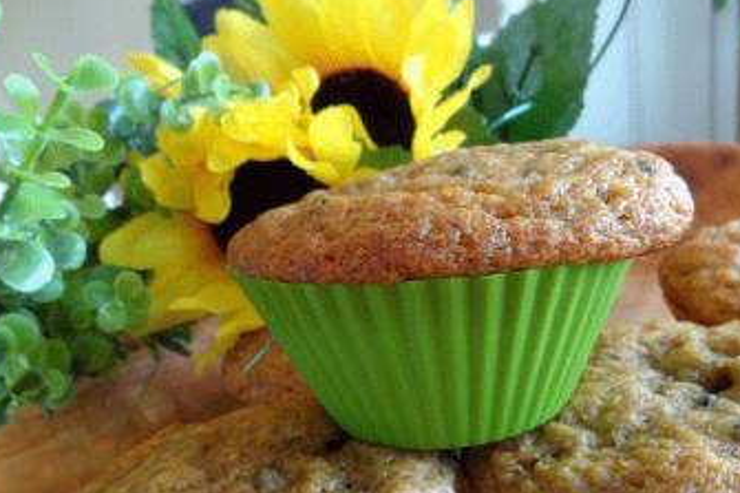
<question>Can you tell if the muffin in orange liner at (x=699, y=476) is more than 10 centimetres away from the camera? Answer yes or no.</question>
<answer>yes</answer>
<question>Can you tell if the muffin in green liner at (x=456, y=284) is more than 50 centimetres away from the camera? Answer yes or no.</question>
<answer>no</answer>
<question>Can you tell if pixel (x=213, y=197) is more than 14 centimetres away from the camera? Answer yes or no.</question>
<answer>yes</answer>
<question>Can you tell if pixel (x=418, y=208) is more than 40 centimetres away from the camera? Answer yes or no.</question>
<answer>no</answer>
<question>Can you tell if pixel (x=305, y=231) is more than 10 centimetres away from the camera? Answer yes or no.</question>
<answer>yes</answer>
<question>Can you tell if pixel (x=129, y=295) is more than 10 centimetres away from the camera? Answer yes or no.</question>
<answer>yes</answer>
